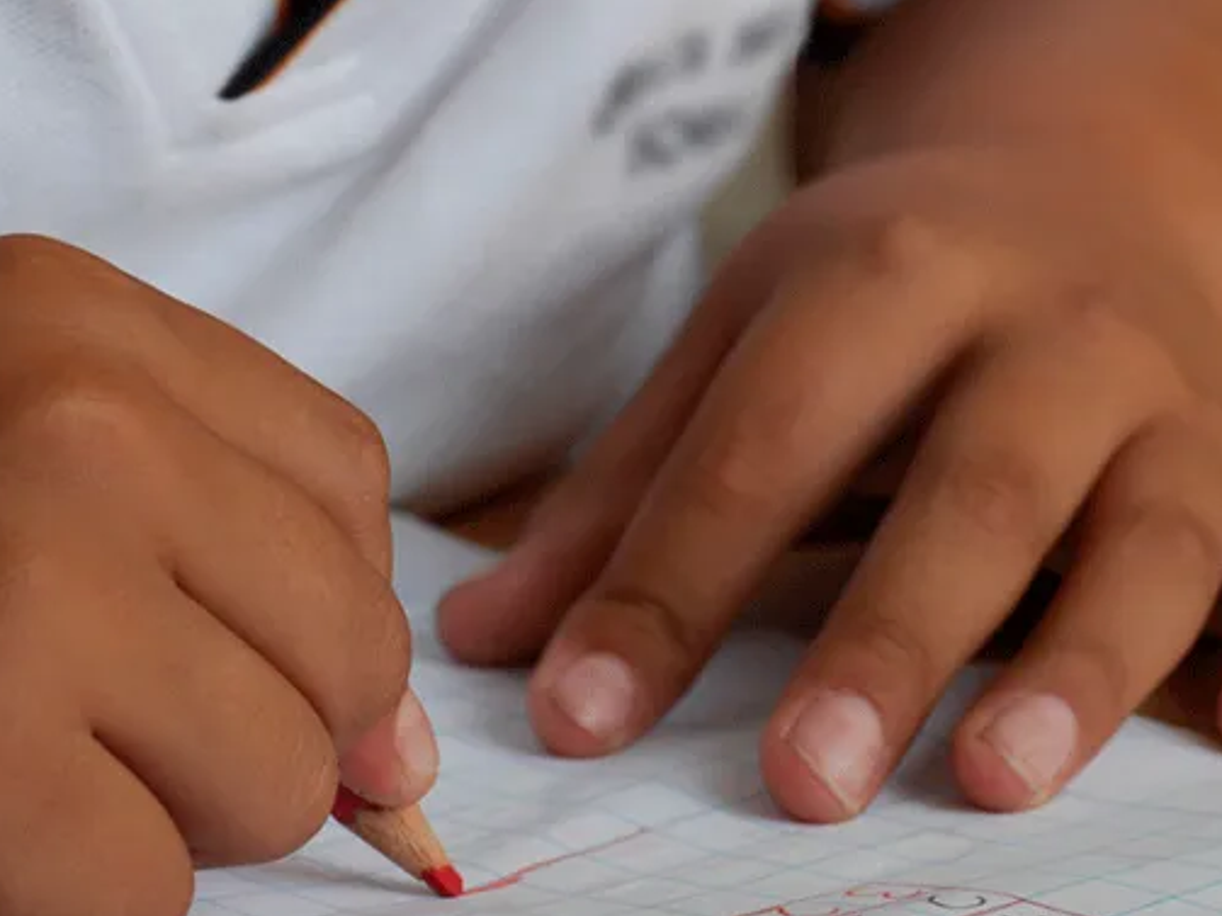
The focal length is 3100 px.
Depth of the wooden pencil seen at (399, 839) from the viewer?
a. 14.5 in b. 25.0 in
a. 14.5 in
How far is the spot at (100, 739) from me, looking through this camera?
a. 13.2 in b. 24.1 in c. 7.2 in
a. 13.2 in
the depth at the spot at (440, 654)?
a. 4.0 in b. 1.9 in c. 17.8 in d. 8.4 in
c. 17.8 in
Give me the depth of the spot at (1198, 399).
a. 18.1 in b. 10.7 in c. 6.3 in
a. 18.1 in
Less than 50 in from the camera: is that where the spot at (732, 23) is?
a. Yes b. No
a. Yes
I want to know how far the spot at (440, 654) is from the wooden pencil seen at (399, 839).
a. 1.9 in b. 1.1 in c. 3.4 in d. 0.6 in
c. 3.4 in
